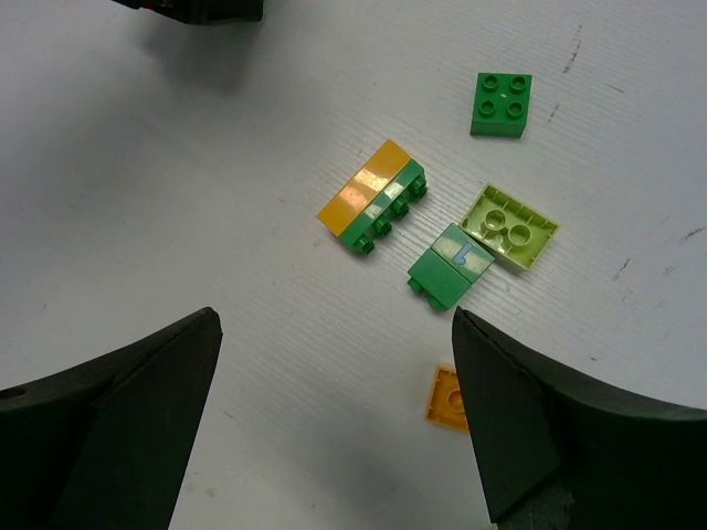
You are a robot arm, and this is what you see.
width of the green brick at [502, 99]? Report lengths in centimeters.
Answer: 3.1
